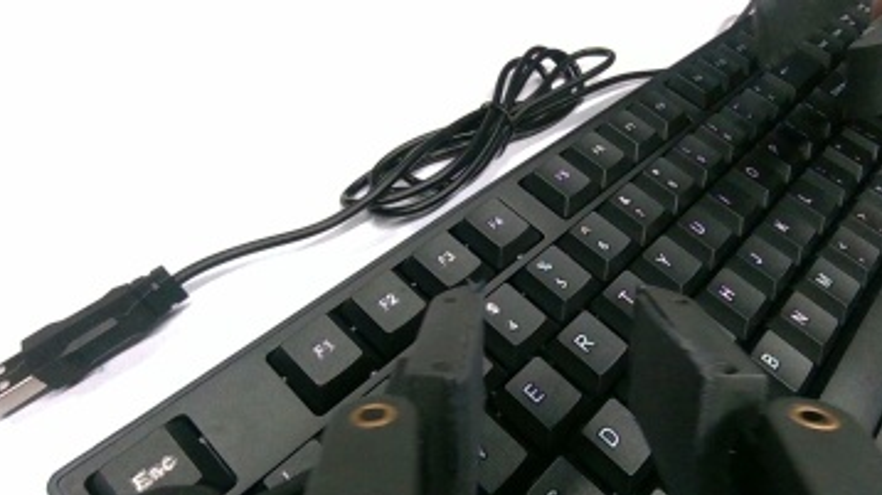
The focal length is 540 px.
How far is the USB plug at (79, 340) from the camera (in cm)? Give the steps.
True span ≈ 1.2 cm
Edges: (67, 321), (95, 365)
Span in the image = √((95 - 67)² + (365 - 321)²) = 52 px
Distance = focal length × true span / span in the image = 540 × 1.2 / 52 = 12.5 cm
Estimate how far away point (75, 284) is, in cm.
13.9
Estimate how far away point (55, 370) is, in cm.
12.0
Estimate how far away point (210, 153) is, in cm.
17.3
